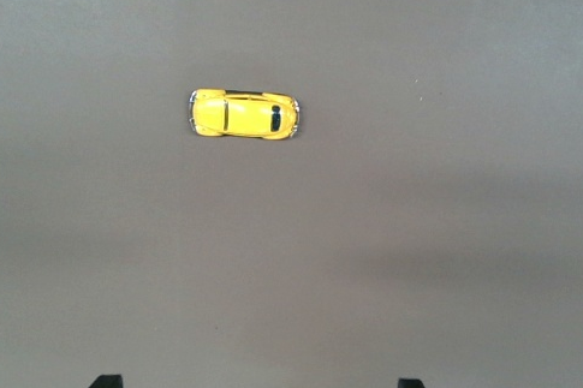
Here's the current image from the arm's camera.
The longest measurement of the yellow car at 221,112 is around 0.11 metres.
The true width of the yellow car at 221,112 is 0.04 metres.
